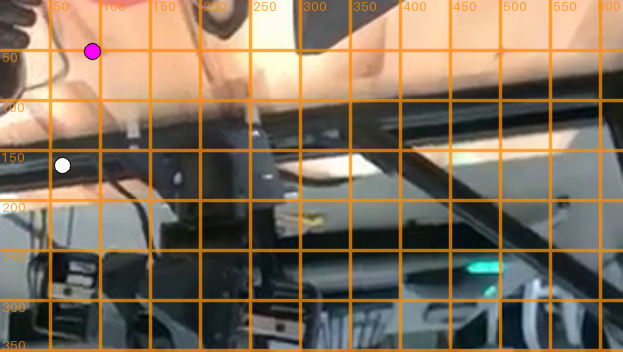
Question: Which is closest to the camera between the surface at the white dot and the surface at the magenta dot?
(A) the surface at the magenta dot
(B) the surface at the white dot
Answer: A

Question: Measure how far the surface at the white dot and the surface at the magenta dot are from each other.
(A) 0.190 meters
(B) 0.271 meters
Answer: A

